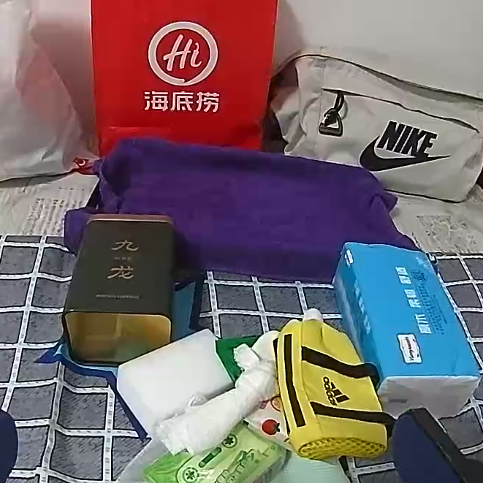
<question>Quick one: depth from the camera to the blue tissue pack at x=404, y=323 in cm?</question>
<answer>32.2 centimetres</answer>
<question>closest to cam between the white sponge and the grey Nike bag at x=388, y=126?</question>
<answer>The white sponge</answer>
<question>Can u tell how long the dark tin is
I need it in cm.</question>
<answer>13.0 centimetres</answer>
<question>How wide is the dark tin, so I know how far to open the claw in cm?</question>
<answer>7.9 centimetres</answer>
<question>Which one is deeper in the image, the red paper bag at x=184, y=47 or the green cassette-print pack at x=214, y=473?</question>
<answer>The red paper bag</answer>
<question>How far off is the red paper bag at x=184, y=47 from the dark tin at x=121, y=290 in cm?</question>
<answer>34.6 centimetres</answer>
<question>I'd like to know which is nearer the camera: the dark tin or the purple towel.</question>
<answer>The dark tin</answer>
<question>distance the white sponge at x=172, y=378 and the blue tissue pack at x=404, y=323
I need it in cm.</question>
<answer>18.0 centimetres</answer>
